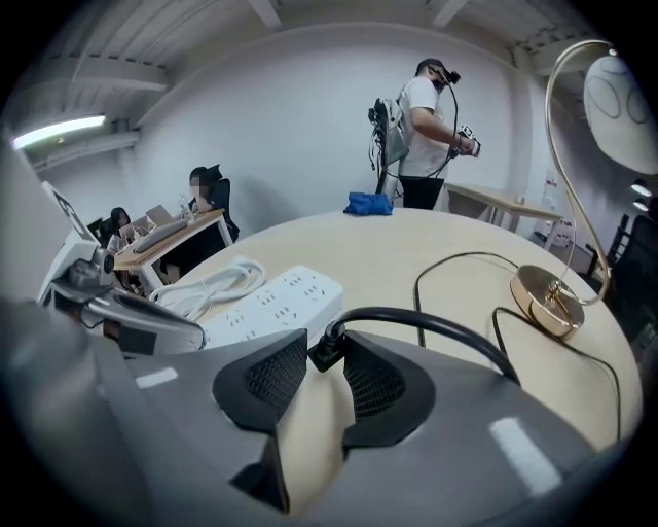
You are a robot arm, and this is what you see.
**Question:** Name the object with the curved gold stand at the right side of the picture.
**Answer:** A lamp

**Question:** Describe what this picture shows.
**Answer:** A fisheye view from a gripper over a round, light-coloured table with a white power strip, cables and a lamp on it, while a person wearing head-mounted gear and a backpack stands behind it and others sit at a desk on the left.

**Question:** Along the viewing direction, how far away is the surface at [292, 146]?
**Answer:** 127.1 centimeters

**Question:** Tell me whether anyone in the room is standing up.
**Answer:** Yes, one person is

